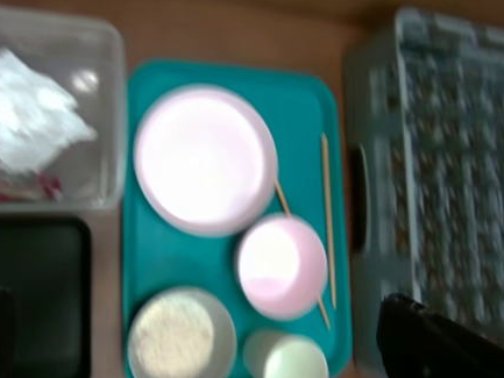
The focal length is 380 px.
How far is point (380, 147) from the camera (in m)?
0.512
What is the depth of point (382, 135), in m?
0.509
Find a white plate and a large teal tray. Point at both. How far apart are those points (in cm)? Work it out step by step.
White plate: at (205, 151), depth: about 49.3 cm
Large teal tray: at (171, 258), depth: about 46.4 cm
Gap across the image: about 13.9 cm
Depth gap = 49.3 - 46.4 = 2.9 cm
Straight-line distance = sqrt(gap across the image^2 + depth gap^2) = sqrt(13.9^2 + 2.9^2) = 14.2 cm
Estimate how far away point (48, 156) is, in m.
0.424
